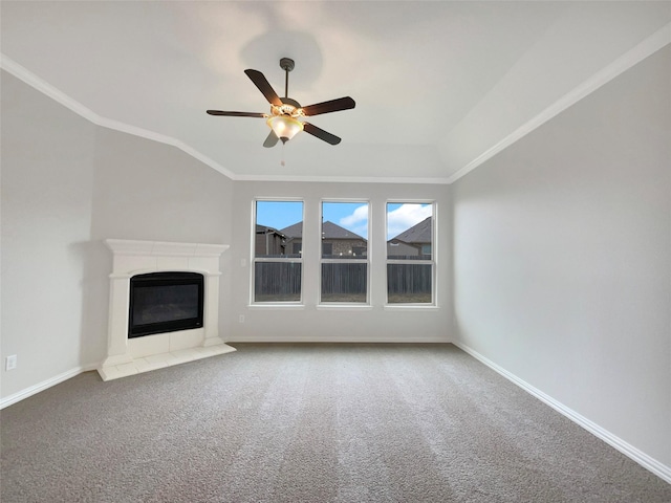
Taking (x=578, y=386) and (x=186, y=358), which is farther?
(x=186, y=358)

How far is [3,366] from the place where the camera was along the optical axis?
2.37 metres

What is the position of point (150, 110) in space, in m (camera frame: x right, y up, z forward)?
(-1.95, 1.49, 3.05)

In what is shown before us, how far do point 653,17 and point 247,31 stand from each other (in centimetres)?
250

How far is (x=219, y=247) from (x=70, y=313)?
1.71 metres

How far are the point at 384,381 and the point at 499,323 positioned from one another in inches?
57.8

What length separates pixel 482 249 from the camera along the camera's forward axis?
3.58 m

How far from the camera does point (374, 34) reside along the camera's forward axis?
2.02m

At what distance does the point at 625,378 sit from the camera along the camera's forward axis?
75.3 inches

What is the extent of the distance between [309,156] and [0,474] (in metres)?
3.90

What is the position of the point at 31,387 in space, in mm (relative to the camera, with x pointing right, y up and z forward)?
(-2708, -1211, 2578)

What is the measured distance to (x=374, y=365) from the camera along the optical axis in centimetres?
345

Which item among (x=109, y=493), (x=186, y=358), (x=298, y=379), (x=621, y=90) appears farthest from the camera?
(x=186, y=358)

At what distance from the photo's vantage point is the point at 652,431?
1.75m

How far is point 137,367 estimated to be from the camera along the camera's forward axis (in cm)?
322

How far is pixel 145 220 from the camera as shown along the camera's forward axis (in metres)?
3.50

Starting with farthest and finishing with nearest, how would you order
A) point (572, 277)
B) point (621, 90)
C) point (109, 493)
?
point (572, 277) → point (621, 90) → point (109, 493)

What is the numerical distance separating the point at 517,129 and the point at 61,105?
14.6ft

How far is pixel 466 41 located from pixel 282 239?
134 inches

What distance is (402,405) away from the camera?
2.50 m

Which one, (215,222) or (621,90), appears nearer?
(621,90)

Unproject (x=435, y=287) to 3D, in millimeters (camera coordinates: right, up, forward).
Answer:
(1570, -567, 4531)
